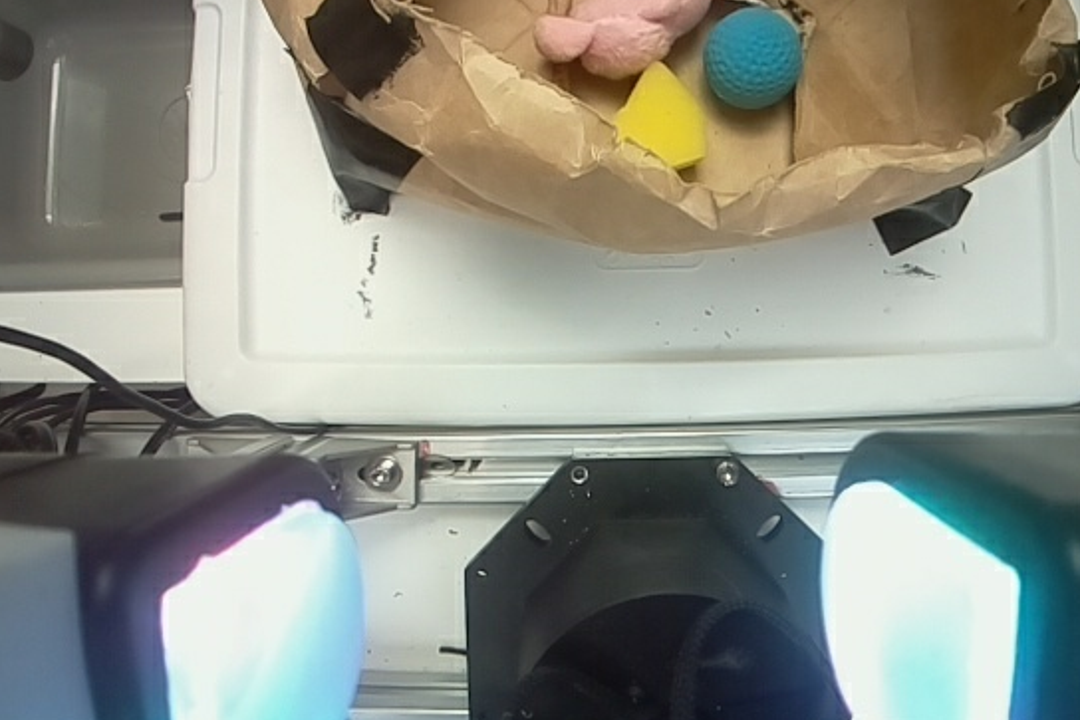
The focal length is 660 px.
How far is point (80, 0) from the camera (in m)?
0.314
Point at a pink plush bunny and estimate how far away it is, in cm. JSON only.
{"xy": [644, 0], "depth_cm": 25.4}
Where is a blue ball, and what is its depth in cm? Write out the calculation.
Pixel: (751, 58)
Endpoints: (753, 4), (753, 110)
Size in the image = 110 - 4 = 106 px
Physical size: about 4.2 cm
Distance from the camera = focal length * physical size / size in the image = 660 * 4.2 / 106 = 26.2 cm
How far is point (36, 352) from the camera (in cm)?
29.8
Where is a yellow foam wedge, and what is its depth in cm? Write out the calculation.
Pixel: (660, 116)
Endpoints: (630, 95), (705, 141)
Size in the image = sqrt((705 - 630)^2 + (141 - 95)^2) = 88 px
Physical size: about 3.6 cm
Distance from the camera = focal length * physical size / size in the image = 660 * 3.6 / 88 = 27.0 cm
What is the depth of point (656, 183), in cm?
15.6
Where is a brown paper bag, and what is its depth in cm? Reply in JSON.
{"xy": [497, 153], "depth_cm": 17.3}
